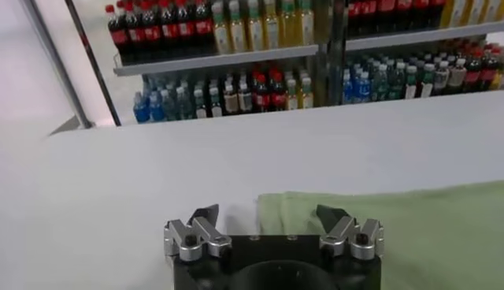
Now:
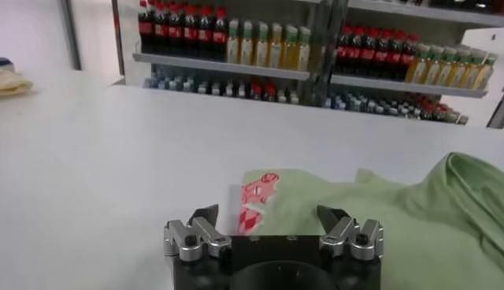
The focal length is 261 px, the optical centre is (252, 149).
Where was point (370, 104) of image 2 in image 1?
[399, 65]
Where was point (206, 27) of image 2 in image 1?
[186, 19]
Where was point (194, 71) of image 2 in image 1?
[187, 71]
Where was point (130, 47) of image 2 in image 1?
[108, 63]
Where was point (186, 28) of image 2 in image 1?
[163, 26]
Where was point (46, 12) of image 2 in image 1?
[25, 42]
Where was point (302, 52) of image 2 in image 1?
[305, 21]
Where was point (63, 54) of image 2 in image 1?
[54, 83]
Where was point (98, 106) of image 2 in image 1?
[9, 188]
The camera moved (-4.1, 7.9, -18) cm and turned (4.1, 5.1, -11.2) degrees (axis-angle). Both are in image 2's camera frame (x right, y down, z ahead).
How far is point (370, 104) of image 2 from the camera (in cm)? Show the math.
In image 1: (399, 65)
Lens distortion: small
Corrected for the turn = (399, 65) rotated by (-4.1, -5.1, 11.2) degrees = (379, 114)
Parallax in y = 114 - 104 = 10 px
Pixels from centre = 114 - 149 = -35 px
Depth = (focal length * move down - pixels from centre * move ahead) / parallax = (261 * 7.9 - (-35) * (-18)) / 10 = (2061.9 - 630) / 10 = 1431.9 / 10 = 143.2 cm
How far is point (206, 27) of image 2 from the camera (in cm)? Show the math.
In image 1: (186, 19)
Lens distortion: small
Corrected for the turn = (186, 19) rotated by (-4.1, -5.1, 11.2) degrees = (188, 27)
Parallax in x = 188 - 206 = -18 px
Pixels from centre = 188 - 252 = -64 px
Depth = (focal length * move right - pixels from centre * move ahead) / parallax = (261 * (-4.1) - (-64) * (-18)) / (-18) = (-1070.1 - 1152) / (-18) = -2222.1 / (-18) = 123.4 cm
